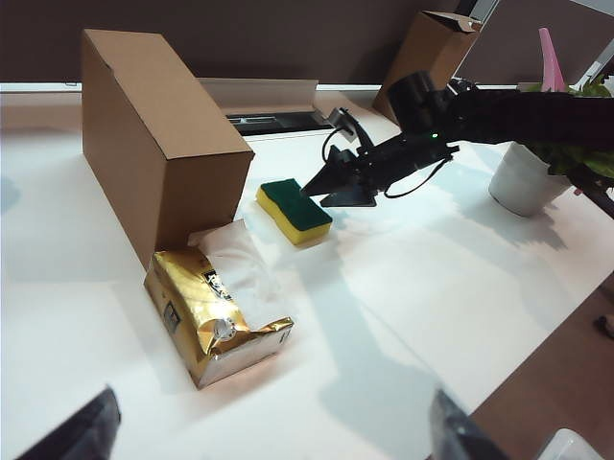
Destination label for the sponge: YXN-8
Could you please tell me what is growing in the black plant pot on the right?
The pot is actually white, and it holds a plant with green leaves.
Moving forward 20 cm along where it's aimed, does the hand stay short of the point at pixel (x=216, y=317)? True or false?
True.
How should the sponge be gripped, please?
Gently, by its opposite sides.
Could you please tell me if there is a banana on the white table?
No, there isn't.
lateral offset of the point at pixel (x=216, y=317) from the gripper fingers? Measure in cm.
8.7 cm to the left.
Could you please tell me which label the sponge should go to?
It should go to YXN-8.
